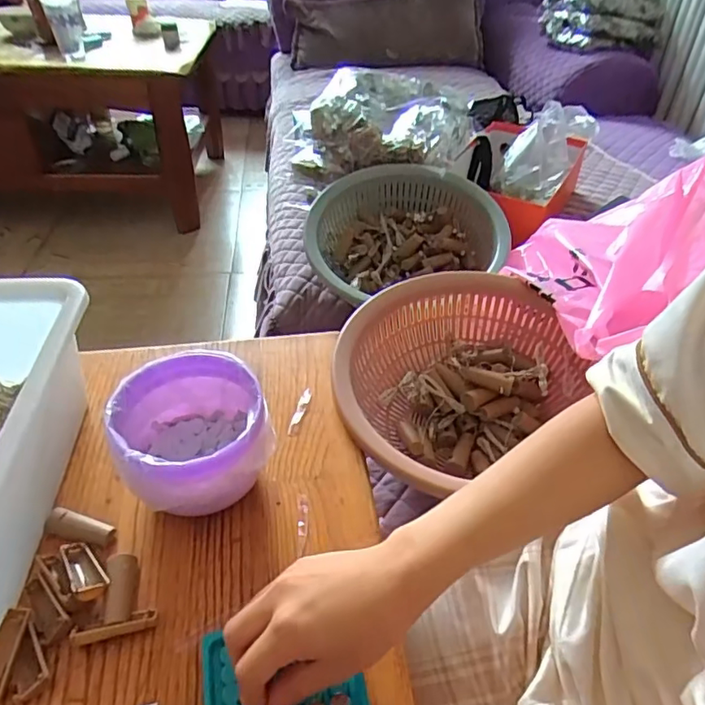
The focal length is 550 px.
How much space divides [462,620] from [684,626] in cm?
15.2

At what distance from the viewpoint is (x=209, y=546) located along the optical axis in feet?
1.36

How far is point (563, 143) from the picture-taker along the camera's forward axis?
35.24 inches

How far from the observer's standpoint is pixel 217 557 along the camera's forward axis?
0.41 metres

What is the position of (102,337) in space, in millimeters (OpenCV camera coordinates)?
(-630, -37, 1411)

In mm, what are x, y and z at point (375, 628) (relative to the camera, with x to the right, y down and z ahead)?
(13, 155, 307)

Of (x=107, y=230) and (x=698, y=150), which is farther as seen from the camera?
(x=107, y=230)

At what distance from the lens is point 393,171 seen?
0.83 metres

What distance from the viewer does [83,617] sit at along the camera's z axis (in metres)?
0.38

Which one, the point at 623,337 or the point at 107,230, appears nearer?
the point at 623,337

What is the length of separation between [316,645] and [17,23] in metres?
1.90

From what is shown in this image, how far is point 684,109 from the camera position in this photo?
1335 mm

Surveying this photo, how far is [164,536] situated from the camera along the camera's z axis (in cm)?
41.5

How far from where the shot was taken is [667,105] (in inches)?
54.45

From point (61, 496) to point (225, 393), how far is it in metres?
0.15

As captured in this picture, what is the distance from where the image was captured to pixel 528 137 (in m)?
0.92

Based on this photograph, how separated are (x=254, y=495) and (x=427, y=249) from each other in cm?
47.5

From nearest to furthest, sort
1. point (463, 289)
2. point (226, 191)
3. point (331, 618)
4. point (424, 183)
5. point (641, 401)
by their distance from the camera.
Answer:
1. point (331, 618)
2. point (641, 401)
3. point (463, 289)
4. point (424, 183)
5. point (226, 191)

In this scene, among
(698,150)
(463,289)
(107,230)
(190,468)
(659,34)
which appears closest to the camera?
(190,468)

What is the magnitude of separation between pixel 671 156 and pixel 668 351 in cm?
106.9

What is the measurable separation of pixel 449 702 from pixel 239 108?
248.8cm

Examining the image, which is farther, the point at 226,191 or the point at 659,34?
the point at 226,191

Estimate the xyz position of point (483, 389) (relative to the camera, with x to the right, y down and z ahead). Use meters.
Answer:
(0.141, 0.039, 0.581)
